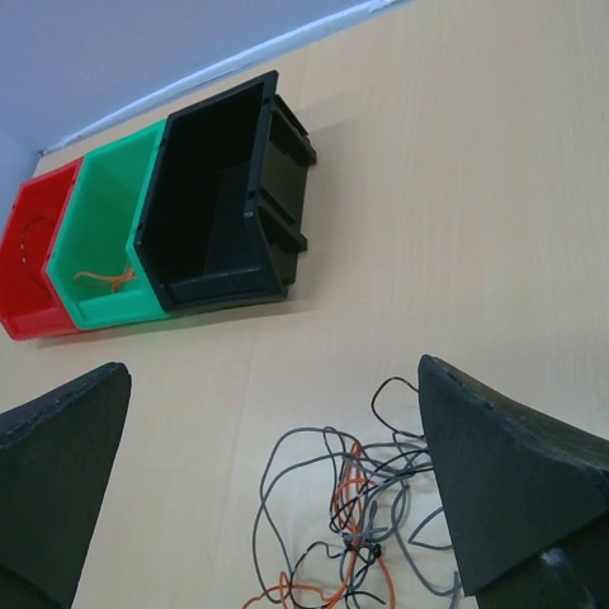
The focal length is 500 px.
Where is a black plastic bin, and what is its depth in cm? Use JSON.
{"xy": [220, 240], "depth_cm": 46.8}
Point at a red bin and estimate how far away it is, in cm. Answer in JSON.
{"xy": [17, 291], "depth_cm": 55.6}
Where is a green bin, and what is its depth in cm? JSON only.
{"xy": [97, 234], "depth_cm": 51.2}
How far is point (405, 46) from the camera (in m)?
0.447
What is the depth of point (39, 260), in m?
0.583
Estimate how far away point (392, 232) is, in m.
0.374
